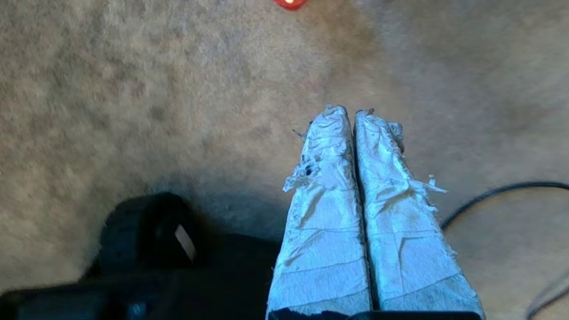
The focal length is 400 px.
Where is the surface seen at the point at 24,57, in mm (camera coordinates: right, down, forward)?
(-307, -122, 490)

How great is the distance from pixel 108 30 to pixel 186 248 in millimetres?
282

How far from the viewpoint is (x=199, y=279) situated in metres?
0.397

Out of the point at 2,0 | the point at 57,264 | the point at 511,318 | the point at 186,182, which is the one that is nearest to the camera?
the point at 2,0

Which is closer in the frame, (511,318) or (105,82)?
(105,82)

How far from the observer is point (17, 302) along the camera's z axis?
1.485ft

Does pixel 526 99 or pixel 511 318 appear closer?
pixel 526 99

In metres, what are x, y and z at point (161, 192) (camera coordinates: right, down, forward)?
(-0.172, 0.045, 0.580)

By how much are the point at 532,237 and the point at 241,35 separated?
1.537ft

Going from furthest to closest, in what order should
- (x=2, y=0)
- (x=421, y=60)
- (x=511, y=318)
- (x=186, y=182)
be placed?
1. (x=511, y=318)
2. (x=186, y=182)
3. (x=2, y=0)
4. (x=421, y=60)

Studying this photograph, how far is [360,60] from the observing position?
422mm

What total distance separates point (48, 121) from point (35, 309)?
24.6cm

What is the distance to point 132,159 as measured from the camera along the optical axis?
553 millimetres

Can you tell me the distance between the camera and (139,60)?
0.467 metres

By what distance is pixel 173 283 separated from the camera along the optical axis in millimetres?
387

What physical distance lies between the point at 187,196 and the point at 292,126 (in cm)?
19.7

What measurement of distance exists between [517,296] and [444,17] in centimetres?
46.2

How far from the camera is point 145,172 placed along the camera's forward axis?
56.3cm

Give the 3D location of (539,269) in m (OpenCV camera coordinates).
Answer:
(0.375, 0.162, 0.557)

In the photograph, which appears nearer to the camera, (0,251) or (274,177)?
(274,177)

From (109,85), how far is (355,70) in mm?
295

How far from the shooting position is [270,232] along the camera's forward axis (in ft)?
1.937

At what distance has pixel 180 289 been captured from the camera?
1.250 feet
